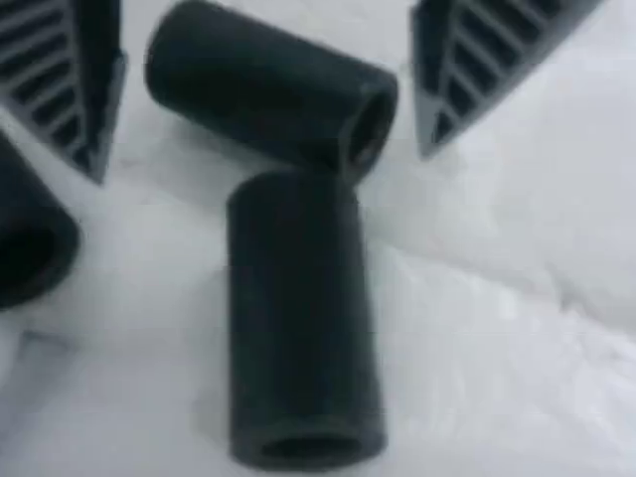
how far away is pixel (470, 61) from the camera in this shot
Its depth is about 79 mm.
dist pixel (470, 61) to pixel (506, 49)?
They're about 6 mm apart.
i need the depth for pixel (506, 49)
Somewhere near 75 mm.
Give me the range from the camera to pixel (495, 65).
Depth: 77 mm.
